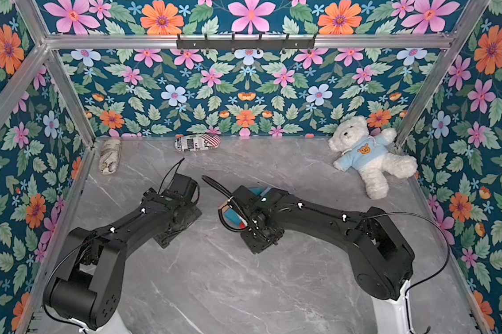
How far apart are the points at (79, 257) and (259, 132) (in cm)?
86.3
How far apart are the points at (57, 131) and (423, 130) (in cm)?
124.5
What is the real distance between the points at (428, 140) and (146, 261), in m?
0.997
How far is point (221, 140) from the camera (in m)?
1.205
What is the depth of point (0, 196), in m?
0.812
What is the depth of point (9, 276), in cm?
84.7
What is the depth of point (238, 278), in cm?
89.4
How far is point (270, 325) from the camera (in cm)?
81.5
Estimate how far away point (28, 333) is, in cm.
82.5
